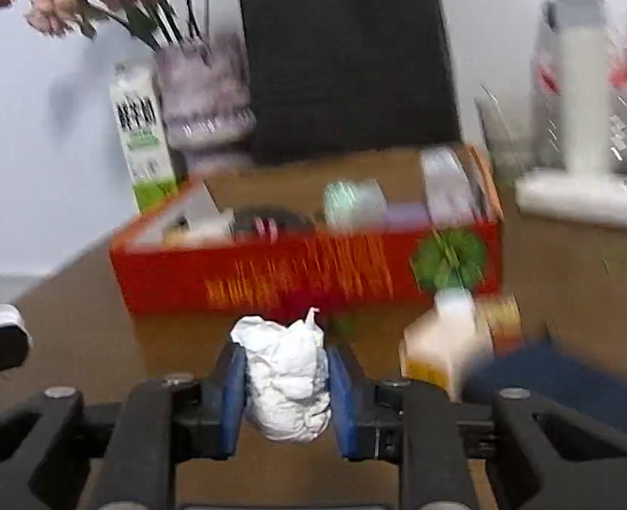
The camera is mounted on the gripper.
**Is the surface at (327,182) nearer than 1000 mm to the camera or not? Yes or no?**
Yes.

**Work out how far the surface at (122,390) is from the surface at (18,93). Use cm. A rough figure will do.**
81

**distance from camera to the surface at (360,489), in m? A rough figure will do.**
0.26

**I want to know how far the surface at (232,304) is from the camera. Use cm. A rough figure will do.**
45

